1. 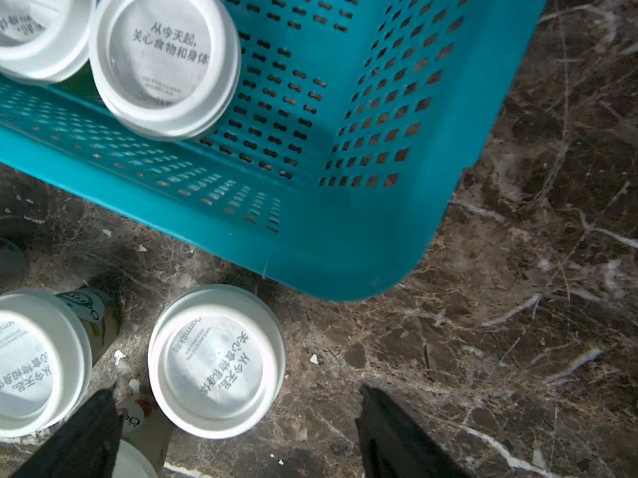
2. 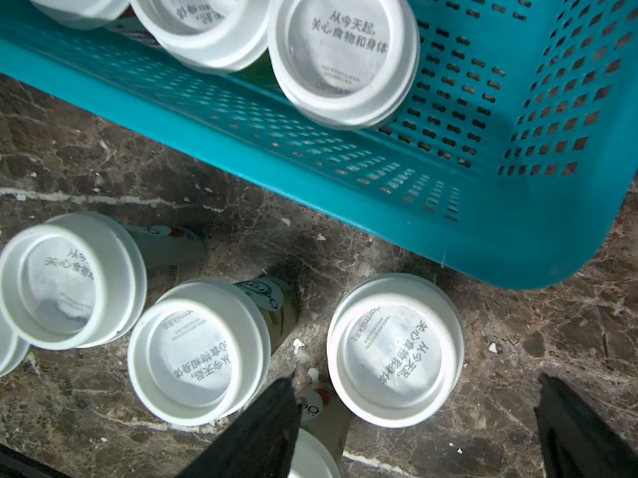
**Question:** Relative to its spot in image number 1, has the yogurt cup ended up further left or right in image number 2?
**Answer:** Right.

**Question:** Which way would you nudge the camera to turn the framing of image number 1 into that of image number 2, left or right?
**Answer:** Left.

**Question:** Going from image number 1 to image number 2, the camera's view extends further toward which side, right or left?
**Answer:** Left.

